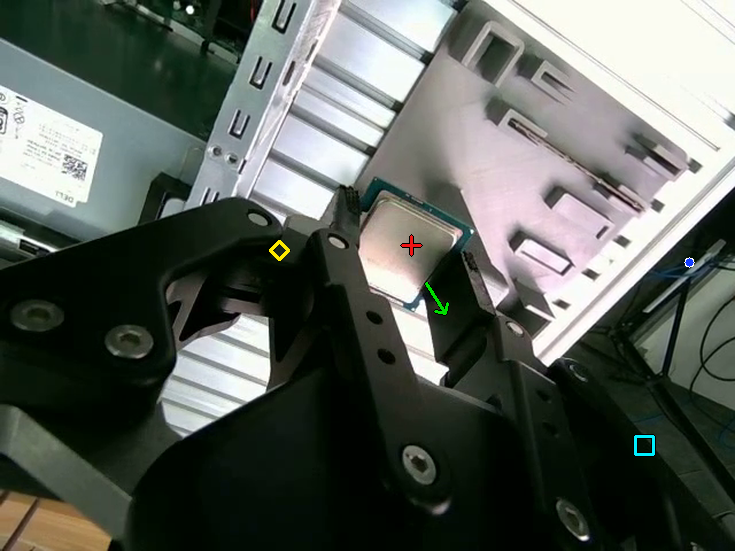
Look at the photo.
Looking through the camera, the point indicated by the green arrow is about 14 centimetres away.
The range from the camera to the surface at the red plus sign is 15 centimetres.
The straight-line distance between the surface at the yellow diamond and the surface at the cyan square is 9 centimetres.
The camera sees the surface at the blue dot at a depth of 131 centimetres.
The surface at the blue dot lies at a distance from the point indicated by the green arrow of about 149 centimetres.
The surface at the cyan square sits 10 centimetres from the camera.
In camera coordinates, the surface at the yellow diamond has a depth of 11 centimetres.
